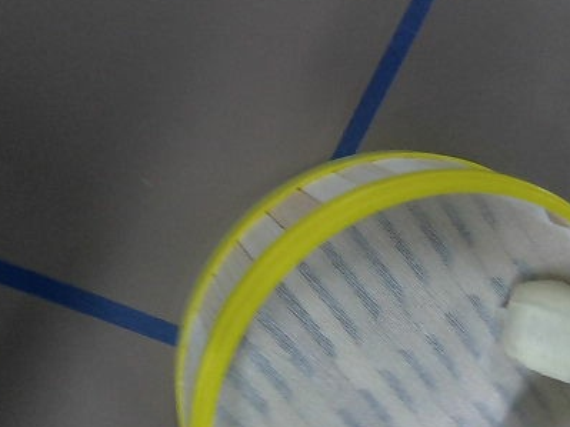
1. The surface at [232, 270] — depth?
~27.8 centimeters
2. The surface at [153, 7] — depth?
~27.7 centimeters
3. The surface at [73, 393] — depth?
~30.4 centimeters
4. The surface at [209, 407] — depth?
~24.7 centimeters
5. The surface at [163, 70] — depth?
~28.3 centimeters
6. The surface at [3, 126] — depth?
~27.1 centimeters
